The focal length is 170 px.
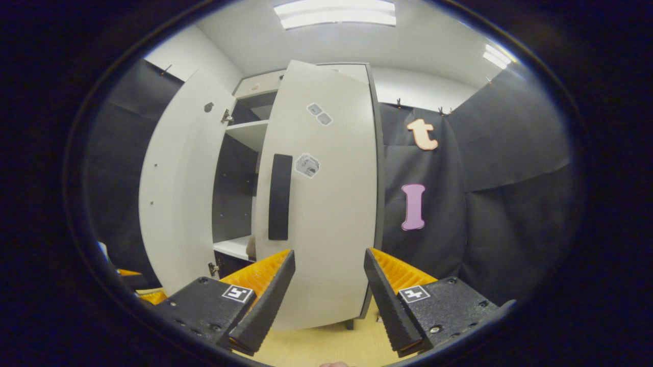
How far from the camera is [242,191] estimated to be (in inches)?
24.33

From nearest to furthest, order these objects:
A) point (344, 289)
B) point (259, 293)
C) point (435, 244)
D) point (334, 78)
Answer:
point (259, 293) → point (344, 289) → point (334, 78) → point (435, 244)

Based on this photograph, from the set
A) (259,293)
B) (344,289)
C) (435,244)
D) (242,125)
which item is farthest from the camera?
(435,244)

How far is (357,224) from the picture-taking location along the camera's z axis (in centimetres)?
34.2

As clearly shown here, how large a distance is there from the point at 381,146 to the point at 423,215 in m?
0.68

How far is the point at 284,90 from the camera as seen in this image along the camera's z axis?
0.34 m

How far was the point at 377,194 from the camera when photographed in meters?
0.36

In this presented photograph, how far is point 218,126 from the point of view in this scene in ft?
1.38

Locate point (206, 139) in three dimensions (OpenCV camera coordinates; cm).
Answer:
(-37.4, -16.7, 38.2)

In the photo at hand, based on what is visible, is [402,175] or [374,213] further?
[402,175]

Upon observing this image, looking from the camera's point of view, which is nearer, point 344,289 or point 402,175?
point 344,289

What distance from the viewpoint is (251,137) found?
0.55 m

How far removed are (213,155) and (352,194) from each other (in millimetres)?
450

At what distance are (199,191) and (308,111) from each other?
0.40 meters

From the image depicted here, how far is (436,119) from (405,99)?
30.3cm

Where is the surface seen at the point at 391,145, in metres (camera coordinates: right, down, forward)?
(0.389, -0.293, 0.925)

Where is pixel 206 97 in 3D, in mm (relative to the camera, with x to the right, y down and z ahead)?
(-375, -318, 321)

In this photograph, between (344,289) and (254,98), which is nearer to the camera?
(344,289)

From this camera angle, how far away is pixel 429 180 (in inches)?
32.89

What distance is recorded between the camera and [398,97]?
1008 mm

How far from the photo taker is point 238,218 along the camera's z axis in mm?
583

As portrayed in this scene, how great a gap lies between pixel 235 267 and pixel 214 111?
2.165 feet

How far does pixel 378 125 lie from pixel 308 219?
0.31 metres
